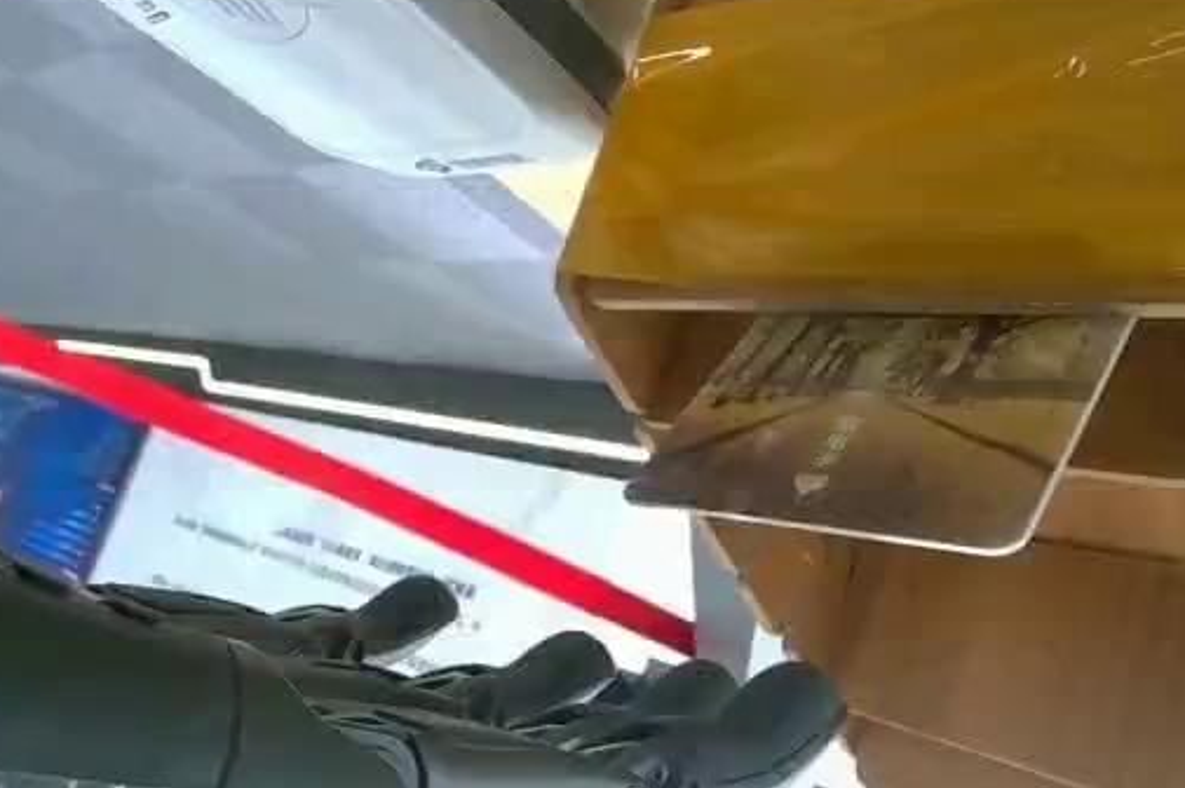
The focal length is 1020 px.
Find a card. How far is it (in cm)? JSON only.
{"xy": [885, 430], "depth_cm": 12.4}
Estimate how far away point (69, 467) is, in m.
5.567
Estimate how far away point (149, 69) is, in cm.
233.9
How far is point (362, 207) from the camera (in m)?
2.720
